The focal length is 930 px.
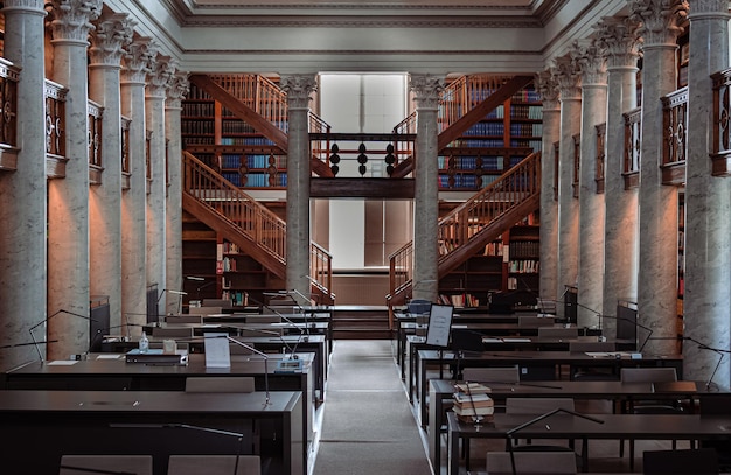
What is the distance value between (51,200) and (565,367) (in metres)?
7.44

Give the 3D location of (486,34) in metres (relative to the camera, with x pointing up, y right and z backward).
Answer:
(3.46, 2.06, -15.90)

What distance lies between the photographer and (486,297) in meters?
17.5

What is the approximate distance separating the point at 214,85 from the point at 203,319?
557cm

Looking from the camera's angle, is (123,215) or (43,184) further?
(123,215)

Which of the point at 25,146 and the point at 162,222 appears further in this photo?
the point at 162,222

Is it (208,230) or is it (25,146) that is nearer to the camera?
(25,146)

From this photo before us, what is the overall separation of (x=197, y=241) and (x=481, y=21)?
21.1ft

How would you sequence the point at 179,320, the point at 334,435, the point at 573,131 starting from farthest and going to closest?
the point at 573,131, the point at 179,320, the point at 334,435

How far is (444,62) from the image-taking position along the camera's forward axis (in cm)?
1587

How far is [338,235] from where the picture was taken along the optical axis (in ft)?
65.2

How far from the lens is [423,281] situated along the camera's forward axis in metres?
15.8

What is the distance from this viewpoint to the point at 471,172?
18.4m

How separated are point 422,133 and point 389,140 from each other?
0.62 metres

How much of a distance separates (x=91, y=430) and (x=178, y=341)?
382 centimetres

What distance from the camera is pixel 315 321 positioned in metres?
12.5

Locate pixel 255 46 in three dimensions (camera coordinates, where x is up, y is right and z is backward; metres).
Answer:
(3.25, -1.87, -15.84)

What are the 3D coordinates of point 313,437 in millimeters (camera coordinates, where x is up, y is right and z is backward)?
(-1837, -478, -8602)

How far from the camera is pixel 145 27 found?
13352 mm

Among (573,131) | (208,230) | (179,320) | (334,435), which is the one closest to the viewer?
(334,435)

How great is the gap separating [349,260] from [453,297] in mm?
3321

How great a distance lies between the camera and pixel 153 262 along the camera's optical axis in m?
14.7

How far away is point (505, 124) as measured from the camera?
18656mm
